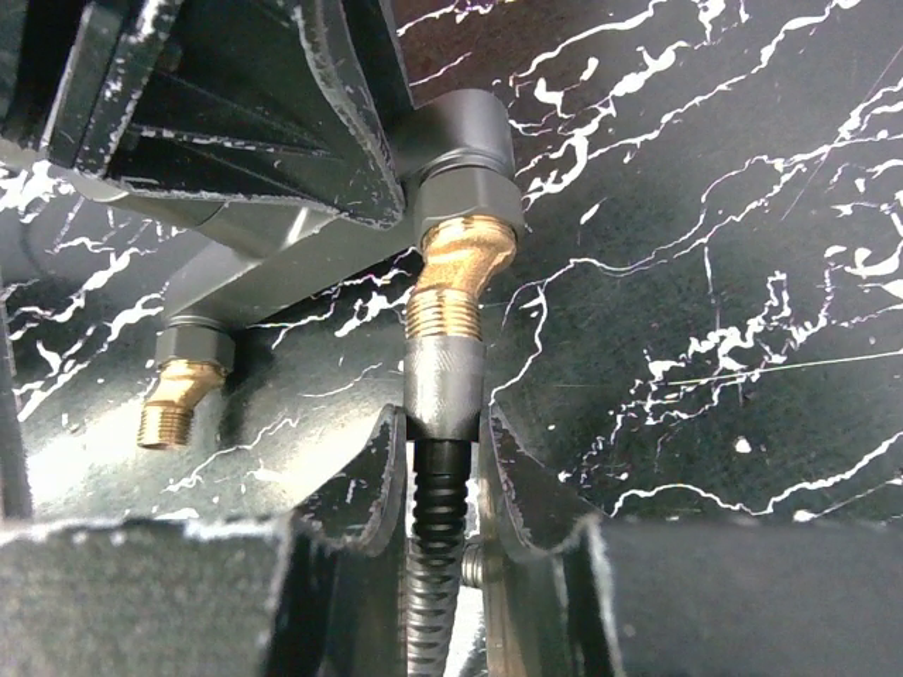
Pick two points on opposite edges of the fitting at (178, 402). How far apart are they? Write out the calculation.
Real size ≈ 4.0 cm
Opposite edges: (155, 449), (199, 361)
Apparent size = √((199 - 155)² + (449 - 361)²) = 98 px
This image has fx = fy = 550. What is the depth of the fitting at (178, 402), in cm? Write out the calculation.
Distance from the camera = focal length × real size / apparent size = 550 × 4.0 / 98 = 22.4 cm
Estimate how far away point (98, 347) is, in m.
0.277
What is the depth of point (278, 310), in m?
0.229
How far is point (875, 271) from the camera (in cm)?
18.4
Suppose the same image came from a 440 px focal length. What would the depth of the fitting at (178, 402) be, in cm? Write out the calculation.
Distance from the camera = focal length × real size / apparent size = 440 × 4.0 / 98 = 18.0 cm
